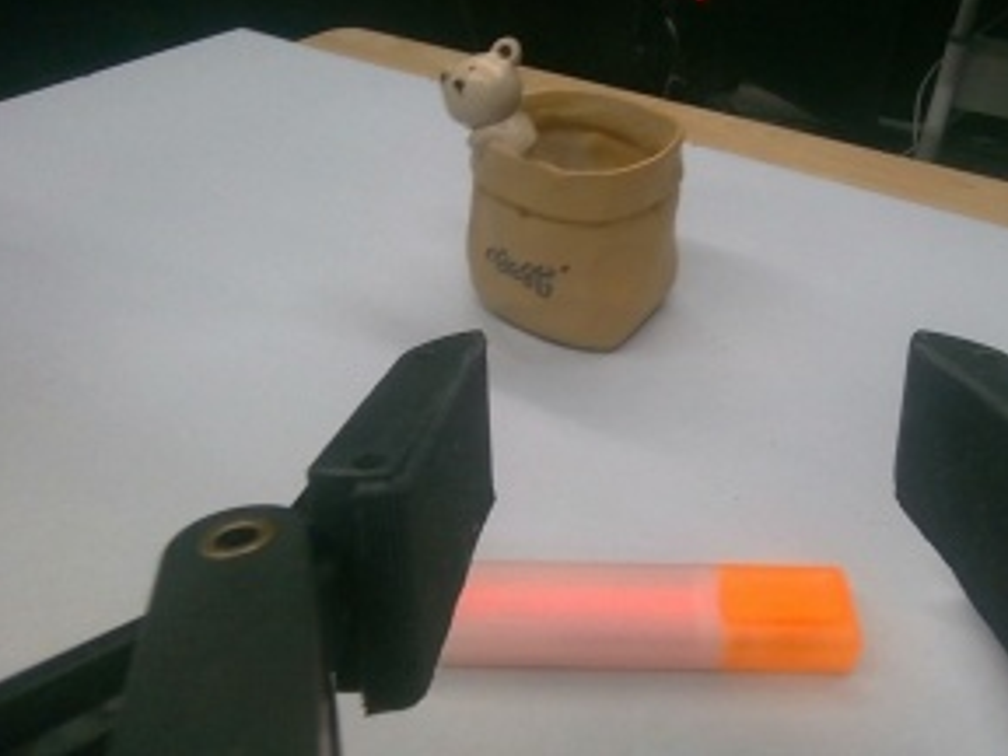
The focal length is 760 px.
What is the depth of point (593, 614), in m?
0.193
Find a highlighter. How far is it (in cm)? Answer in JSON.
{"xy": [687, 617], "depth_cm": 19.1}
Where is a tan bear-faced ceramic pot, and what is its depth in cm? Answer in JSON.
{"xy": [572, 257], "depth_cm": 26.7}
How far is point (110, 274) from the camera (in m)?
0.330
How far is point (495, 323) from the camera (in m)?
0.310
